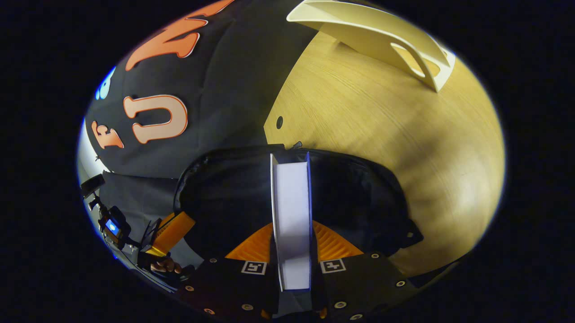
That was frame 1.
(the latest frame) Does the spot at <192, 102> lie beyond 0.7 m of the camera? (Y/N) N
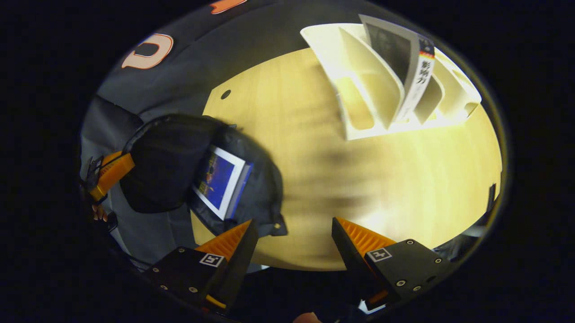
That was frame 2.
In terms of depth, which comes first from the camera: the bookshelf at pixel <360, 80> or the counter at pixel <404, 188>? the counter
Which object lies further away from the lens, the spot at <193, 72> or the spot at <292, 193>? the spot at <193, 72>
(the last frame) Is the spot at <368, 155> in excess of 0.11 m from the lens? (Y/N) Y
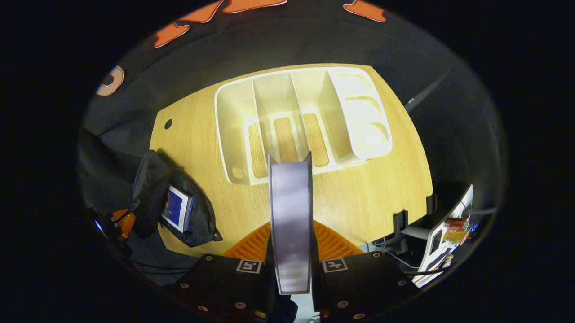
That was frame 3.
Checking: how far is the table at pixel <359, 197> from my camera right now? 0.361 m
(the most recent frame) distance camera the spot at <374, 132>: 0.249 m
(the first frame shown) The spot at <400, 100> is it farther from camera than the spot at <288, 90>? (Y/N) N
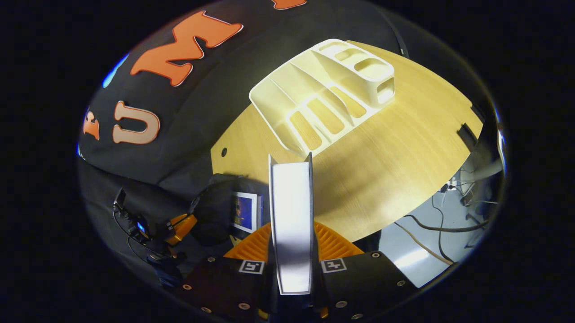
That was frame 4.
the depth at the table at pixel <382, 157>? 0.304 m
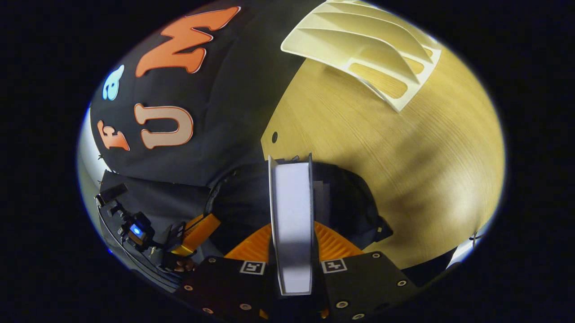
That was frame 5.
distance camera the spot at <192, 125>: 0.524 m
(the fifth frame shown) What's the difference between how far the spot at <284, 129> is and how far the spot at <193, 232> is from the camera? 0.402 m
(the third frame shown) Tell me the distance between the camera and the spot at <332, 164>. 0.380 m
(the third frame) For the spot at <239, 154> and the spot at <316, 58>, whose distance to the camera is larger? the spot at <316, 58>
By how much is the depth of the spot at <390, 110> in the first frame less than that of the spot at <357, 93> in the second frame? 0.064 m
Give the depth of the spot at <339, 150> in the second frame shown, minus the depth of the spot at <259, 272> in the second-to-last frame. 0.212 m
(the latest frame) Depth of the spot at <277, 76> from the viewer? 0.485 m
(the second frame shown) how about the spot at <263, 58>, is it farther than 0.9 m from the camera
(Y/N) N
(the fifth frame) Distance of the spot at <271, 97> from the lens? 0.580 m
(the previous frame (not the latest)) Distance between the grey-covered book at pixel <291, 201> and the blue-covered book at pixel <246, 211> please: 0.407 m
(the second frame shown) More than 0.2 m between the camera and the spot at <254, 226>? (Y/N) N
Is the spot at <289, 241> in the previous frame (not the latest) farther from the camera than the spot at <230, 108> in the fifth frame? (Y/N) N
